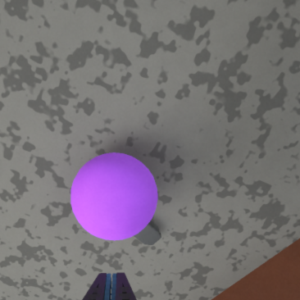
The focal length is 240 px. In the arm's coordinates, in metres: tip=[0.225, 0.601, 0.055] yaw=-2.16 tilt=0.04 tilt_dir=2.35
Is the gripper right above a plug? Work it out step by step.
Plug: at (149, 234)
Where the gripper would land: (114, 239)
Gap right in the image ≈ 0.024 m
Gap up in the image ≈ -0.026 m, after correcting for the viewing angle (in raw pixels, the point is above the landing spot)
Image right, in the arm's axes = (cos(yaw), sin(yaw)) = (cos(-2.16), sin(-2.16)) = (-0.556, -0.831)
Image up, in the arm's axes = (-sin(yaw), cos(yaw)) = (0.831, -0.556)
Move = gap right × image right + gap up × image up = 0.024 × (-0.556, -0.831) + (-0.026) × (0.831, -0.556) = (-0.035, -0.005) m
Goal = tip + move = (0.225, 0.601) + (-0.035, -0.005) = (0.190, 0.596) m
Length of the move = √((-0.035)² + (-0.005)²) = 0.035 m
Lined up (within 0.02 m)? 0.035 ≥ 0.02, so no
